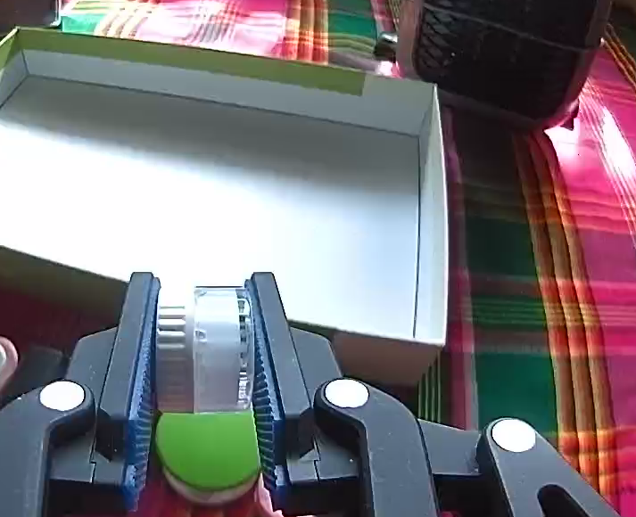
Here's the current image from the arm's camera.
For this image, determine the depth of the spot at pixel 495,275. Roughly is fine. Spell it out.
Twenty-five centimetres.
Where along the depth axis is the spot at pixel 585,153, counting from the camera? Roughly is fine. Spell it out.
Thirty-one centimetres.
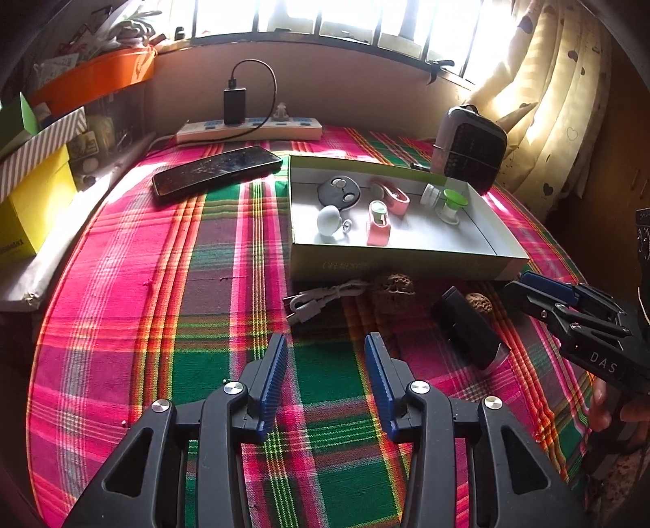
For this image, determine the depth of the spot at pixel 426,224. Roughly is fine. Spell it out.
Twenty-five centimetres.
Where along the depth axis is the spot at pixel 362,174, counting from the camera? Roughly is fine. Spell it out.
Twenty-seven centimetres.
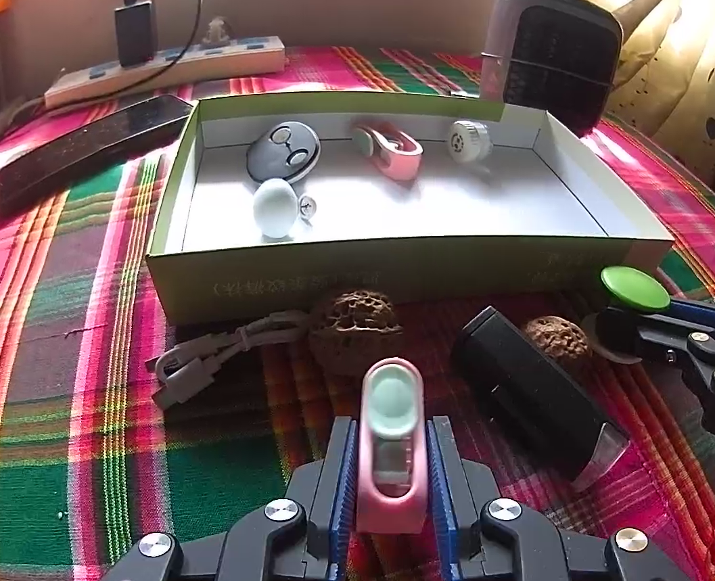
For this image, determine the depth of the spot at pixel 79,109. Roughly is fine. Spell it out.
Thirty-two centimetres.
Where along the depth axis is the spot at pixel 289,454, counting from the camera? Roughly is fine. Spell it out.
Twelve centimetres.
